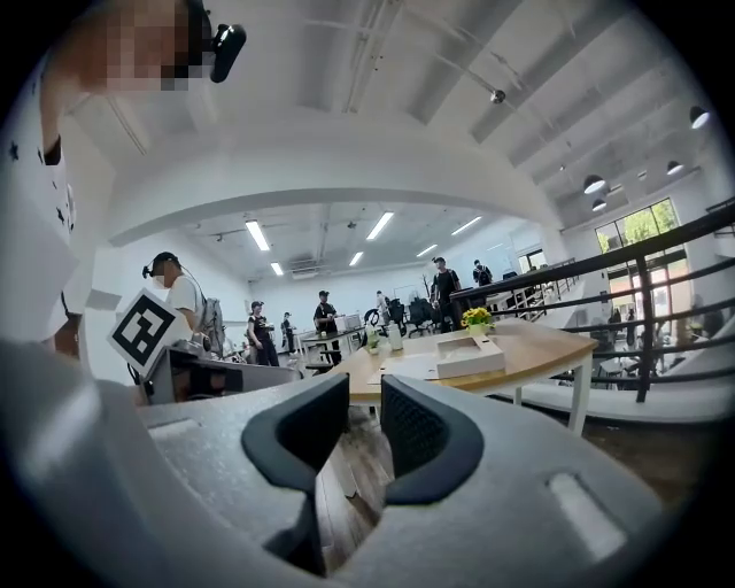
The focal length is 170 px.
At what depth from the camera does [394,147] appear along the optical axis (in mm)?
1717

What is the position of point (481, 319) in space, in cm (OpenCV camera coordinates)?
(66.1, 16.0, 88.4)

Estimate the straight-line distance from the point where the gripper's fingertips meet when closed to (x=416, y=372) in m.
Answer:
0.662

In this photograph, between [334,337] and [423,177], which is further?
[334,337]

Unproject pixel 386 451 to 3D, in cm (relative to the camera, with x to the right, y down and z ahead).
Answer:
(14.8, 116.5, 99.9)

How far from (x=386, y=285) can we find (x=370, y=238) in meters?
2.264

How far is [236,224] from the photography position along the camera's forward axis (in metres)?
2.890

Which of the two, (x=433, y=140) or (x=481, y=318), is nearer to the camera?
(x=481, y=318)

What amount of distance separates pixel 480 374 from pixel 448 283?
2.921 m

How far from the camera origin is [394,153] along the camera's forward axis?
5.563 ft

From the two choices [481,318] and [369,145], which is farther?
[369,145]

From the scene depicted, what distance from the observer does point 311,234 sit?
457.3cm

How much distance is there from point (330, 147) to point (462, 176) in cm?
183.1

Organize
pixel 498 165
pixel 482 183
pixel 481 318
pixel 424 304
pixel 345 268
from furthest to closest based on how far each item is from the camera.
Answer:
pixel 345 268 → pixel 424 304 → pixel 498 165 → pixel 482 183 → pixel 481 318

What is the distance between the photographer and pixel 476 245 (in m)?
5.103

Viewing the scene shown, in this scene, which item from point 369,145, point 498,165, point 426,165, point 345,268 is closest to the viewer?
point 369,145

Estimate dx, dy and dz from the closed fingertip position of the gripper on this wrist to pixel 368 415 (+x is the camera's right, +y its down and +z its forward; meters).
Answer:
(0.027, 1.182, 1.426)

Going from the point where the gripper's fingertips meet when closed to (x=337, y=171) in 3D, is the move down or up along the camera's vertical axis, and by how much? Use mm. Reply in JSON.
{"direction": "up", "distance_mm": 1174}

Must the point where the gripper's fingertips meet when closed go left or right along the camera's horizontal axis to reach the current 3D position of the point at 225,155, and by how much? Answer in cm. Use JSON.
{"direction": "left", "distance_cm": 131.9}

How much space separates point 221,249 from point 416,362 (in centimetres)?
511.2

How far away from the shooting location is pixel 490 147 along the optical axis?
8.272 ft

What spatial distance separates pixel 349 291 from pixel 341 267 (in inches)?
35.06

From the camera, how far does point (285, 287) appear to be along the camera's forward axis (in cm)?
576.0

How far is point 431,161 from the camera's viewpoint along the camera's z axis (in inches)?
73.76

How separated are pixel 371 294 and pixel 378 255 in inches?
54.57

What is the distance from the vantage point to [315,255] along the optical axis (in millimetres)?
5886

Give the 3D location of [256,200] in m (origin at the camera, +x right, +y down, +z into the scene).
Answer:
(-0.932, -0.780, 1.245)
